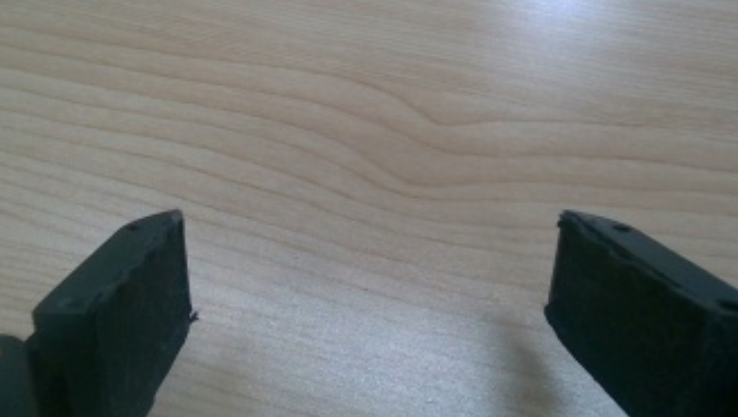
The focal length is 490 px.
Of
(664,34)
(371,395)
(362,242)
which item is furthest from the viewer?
(664,34)

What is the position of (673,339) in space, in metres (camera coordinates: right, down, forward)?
(0.041, 0.018, 0.070)

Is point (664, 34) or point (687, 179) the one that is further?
point (664, 34)

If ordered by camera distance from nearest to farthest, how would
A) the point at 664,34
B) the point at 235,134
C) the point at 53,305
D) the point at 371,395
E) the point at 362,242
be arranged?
1. the point at 53,305
2. the point at 371,395
3. the point at 362,242
4. the point at 235,134
5. the point at 664,34

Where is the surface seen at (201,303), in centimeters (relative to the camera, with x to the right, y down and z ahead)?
(-4.2, 2.4, 11.9)

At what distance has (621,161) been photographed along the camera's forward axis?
14.7 cm

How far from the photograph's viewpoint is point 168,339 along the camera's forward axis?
0.08 m

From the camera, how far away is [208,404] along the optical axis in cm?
10.6

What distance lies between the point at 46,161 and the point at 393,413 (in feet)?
0.41

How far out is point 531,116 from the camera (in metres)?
0.16

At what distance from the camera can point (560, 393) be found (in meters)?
0.11

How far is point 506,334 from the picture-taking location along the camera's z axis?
0.12 m

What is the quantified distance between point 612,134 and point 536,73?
0.03 metres

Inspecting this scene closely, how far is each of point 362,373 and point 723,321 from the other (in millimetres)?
69

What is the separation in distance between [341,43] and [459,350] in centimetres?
11.4

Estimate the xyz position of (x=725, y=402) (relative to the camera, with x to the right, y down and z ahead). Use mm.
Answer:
(46, 25, 68)

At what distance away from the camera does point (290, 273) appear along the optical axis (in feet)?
0.41

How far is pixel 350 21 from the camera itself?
0.599 ft

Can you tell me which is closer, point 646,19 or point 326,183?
point 326,183

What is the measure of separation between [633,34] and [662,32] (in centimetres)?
1.0

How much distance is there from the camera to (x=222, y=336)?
11.4cm

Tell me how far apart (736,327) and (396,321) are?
0.221 ft
